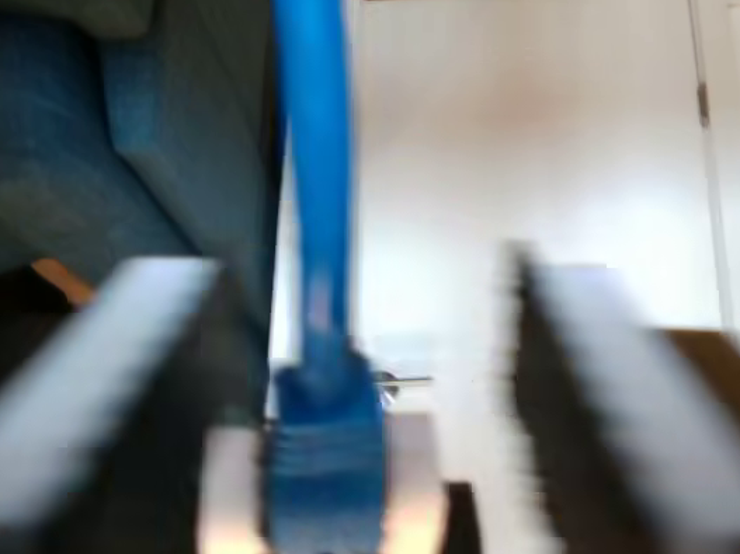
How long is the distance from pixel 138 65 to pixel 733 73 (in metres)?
1.192

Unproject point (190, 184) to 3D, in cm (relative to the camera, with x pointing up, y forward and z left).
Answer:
(11.4, 106.6, 22.2)

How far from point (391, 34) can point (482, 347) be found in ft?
2.200

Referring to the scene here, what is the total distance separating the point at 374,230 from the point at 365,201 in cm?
6.2

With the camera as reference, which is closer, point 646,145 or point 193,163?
point 193,163

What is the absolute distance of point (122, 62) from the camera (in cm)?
94.5

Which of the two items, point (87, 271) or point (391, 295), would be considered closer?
point (87, 271)

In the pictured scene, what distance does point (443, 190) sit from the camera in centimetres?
158.7

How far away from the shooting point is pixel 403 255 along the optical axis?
1.552m

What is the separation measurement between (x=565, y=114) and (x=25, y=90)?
1061mm

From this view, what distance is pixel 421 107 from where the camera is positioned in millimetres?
1653

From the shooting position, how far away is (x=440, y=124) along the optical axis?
1637mm

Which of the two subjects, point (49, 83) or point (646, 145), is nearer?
point (49, 83)

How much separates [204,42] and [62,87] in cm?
28.2

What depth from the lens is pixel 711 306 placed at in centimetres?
148.0

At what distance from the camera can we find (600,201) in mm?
1557

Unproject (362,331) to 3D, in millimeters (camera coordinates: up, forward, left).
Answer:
(-97, 1512, 12)

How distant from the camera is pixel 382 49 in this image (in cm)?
170.6

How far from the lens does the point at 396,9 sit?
1.738 m

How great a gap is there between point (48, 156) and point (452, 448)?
844 millimetres

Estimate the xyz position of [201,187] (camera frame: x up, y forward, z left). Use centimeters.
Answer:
(11.5, 110.8, 21.6)
